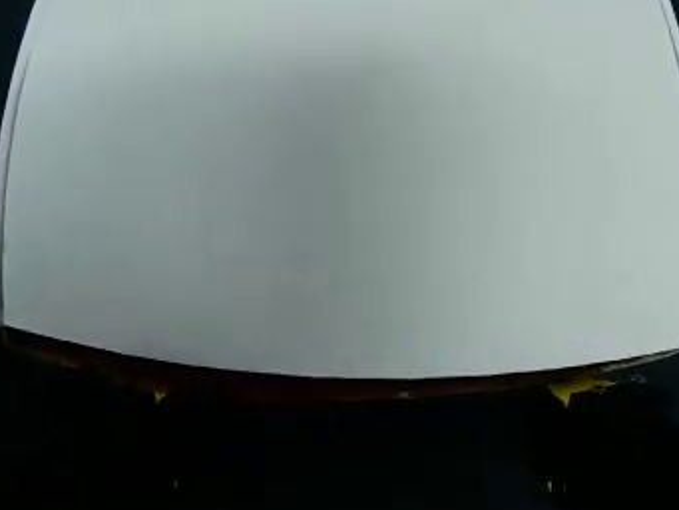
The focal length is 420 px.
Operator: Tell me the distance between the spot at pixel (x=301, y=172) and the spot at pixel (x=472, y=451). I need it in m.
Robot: 0.105 m
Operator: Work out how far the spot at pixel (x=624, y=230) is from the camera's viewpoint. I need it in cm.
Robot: 7.5 cm
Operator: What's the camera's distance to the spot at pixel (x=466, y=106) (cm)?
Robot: 7.6 cm
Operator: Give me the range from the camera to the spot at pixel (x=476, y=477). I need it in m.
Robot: 0.122 m
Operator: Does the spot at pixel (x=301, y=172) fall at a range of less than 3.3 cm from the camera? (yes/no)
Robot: no
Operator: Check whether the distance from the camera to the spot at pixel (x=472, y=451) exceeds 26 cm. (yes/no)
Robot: no
